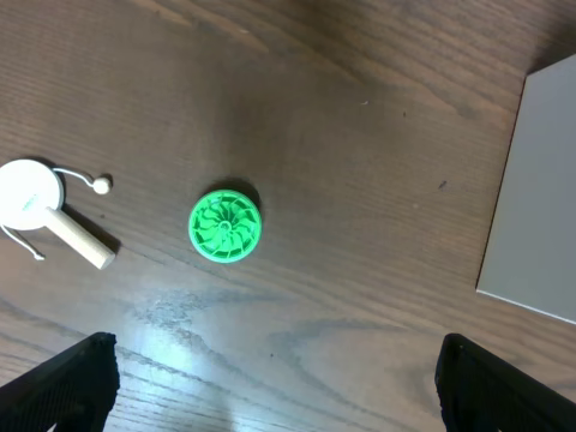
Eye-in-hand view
Question: If this photo were printed and then turned round through a half circle, which side would the wooden handle be on, left or right?
1. right 2. left
Answer: 1

Question: To decrease the gap between the green round toy and the wooden handle by moving only the green round toy, do I sweep it left or right in the image?
1. right 2. left
Answer: 2

